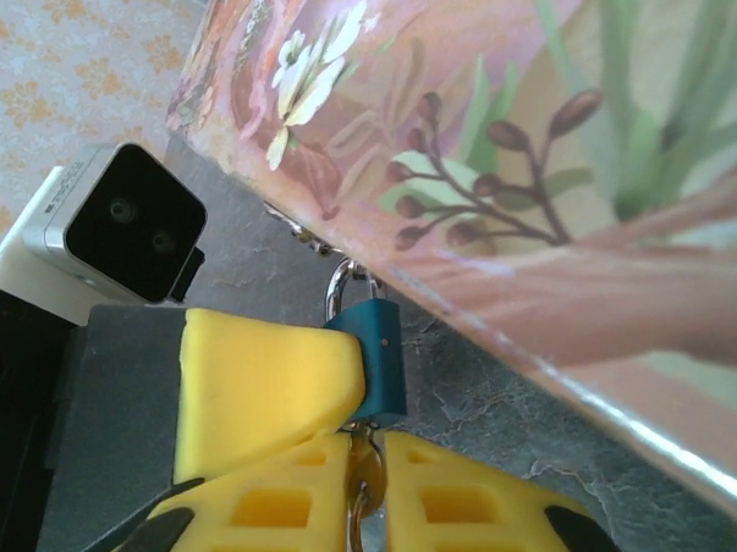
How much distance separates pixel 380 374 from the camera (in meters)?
0.098

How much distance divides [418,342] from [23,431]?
11.5cm

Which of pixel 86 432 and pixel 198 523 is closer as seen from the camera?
pixel 198 523

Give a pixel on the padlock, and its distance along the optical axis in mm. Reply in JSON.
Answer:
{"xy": [379, 353], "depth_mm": 100}

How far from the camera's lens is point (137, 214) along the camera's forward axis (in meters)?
0.153

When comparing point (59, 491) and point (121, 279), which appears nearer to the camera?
point (59, 491)

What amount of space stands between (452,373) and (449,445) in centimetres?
2.2

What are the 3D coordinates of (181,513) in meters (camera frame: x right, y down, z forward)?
(-0.025, 0.032, 0.063)

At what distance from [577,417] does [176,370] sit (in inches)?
3.74

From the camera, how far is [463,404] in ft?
0.482

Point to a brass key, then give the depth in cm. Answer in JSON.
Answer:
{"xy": [364, 467], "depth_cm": 8.6}

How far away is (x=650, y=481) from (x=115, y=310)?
125 millimetres

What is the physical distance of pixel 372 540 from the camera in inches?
6.38

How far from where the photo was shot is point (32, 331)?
0.376 ft

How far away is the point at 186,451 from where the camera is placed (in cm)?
8.4

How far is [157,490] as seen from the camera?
82 mm

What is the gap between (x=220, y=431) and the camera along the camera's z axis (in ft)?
0.285

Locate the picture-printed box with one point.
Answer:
[521,145]

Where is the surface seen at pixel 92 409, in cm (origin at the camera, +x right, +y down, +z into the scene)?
(-5.6, 2.7, 9.6)

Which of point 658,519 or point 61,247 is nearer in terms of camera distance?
point 658,519
